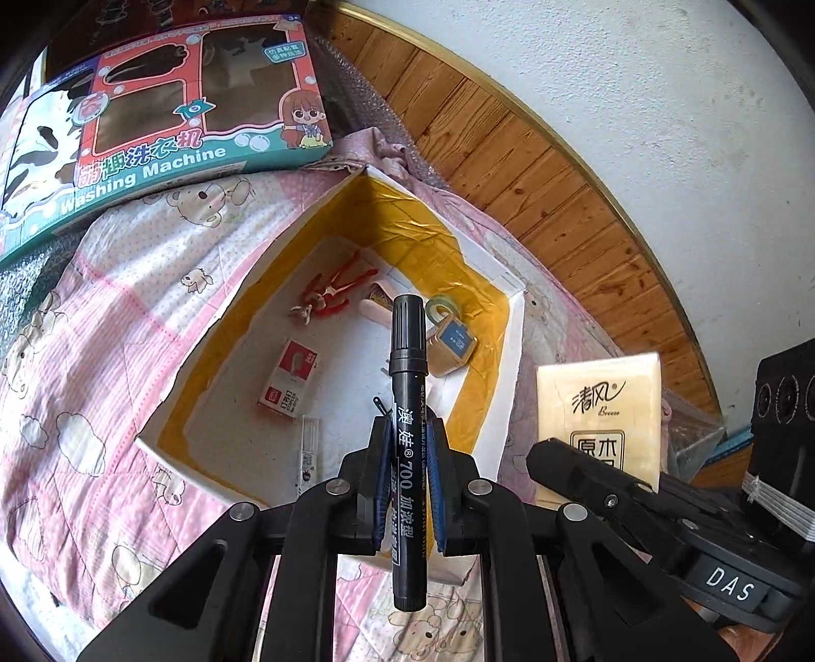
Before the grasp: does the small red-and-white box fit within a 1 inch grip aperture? Nope
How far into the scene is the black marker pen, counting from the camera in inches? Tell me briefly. The camera is 4.8 inches from the black marker pen.
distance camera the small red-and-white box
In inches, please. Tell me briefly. Looks like 10.8 inches.
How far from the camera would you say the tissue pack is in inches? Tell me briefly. Somewhere near 4.1 inches.
